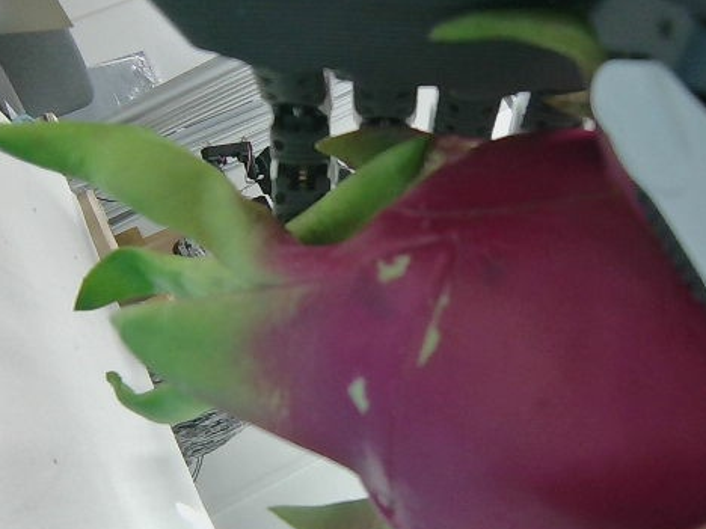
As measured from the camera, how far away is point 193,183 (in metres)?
0.135

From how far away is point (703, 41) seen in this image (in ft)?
0.218

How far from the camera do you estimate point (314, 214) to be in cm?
12.6

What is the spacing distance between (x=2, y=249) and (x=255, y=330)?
32.17 inches

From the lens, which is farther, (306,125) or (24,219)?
(24,219)

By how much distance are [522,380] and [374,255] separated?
0.028 meters

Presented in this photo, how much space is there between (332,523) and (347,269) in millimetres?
76

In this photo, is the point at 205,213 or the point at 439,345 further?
the point at 205,213

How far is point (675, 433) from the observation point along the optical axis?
0.274ft

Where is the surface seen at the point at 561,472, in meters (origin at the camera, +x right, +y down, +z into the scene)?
(0.026, 0.026, 0.086)

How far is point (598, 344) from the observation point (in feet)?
0.282

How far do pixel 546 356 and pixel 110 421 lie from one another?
3.068 ft

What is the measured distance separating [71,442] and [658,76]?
0.793 meters

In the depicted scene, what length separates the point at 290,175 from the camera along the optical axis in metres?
0.158

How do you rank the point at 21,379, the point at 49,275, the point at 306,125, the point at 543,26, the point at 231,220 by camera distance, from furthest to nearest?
the point at 49,275 > the point at 21,379 > the point at 306,125 > the point at 231,220 > the point at 543,26

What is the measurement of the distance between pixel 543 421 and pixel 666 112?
0.130ft

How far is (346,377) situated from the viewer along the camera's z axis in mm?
101

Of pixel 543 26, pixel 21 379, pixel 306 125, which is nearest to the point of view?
pixel 543 26

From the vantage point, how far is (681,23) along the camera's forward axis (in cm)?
6.7

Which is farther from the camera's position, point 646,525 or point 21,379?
point 21,379

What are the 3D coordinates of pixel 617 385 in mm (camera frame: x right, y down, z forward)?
(33, 15, 85)

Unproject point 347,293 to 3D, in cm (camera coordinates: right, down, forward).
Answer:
(-0.1, 0.4, 10.2)

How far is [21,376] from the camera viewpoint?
0.708 m
